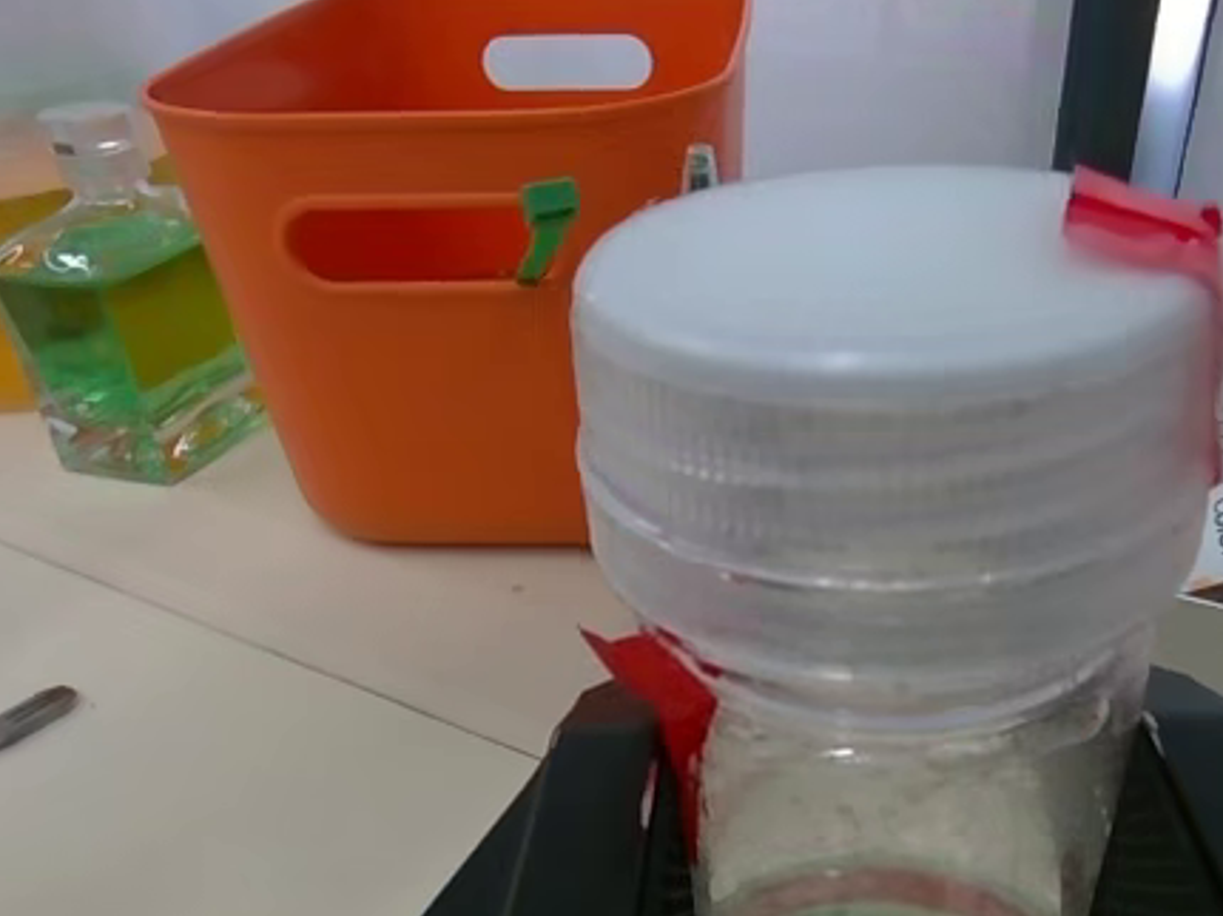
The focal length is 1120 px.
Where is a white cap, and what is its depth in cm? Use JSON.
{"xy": [891, 436], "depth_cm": 5.5}
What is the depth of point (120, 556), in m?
0.396
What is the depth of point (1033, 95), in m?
0.653
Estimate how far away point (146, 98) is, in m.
0.316
